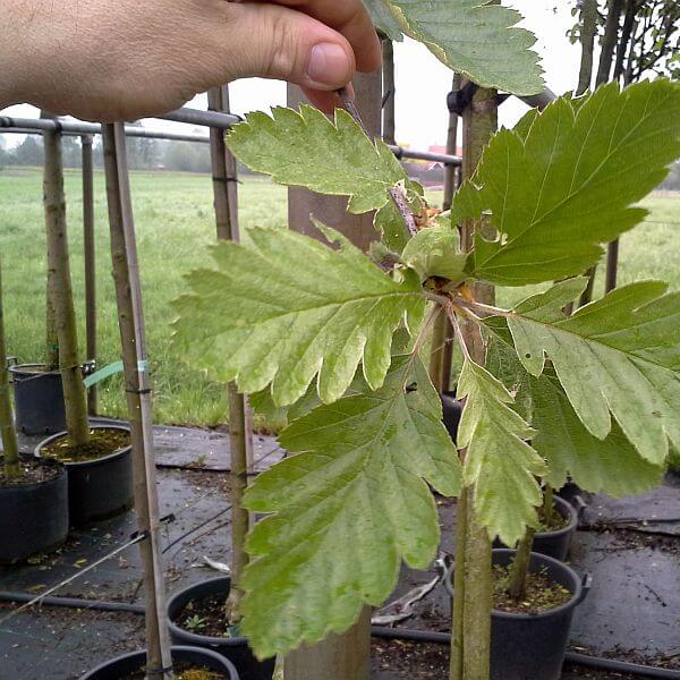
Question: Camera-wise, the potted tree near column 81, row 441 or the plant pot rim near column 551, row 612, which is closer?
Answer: The nearer to the camera, of the potted tree near column 81, row 441 and the plant pot rim near column 551, row 612, is the plant pot rim.

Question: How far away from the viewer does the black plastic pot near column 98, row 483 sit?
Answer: Measured from the camera, the black plastic pot near column 98, row 483 is 3.77 m away.

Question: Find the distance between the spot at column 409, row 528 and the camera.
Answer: The distance from the camera to the spot at column 409, row 528 comes out to 1.28 m.

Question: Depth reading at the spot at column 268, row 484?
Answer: The estimated depth of the spot at column 268, row 484 from the camera is 1.28 m.

